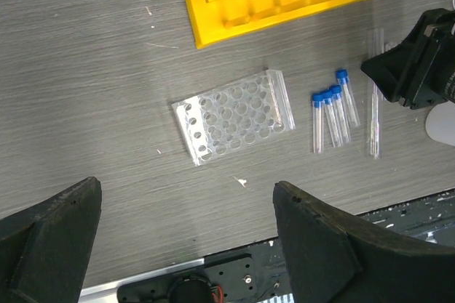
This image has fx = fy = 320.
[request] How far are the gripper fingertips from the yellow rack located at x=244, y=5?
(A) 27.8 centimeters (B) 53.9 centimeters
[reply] (A) 27.8 centimeters
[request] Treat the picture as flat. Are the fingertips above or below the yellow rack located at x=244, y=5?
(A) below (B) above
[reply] (A) below
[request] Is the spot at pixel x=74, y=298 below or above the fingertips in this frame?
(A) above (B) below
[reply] (B) below
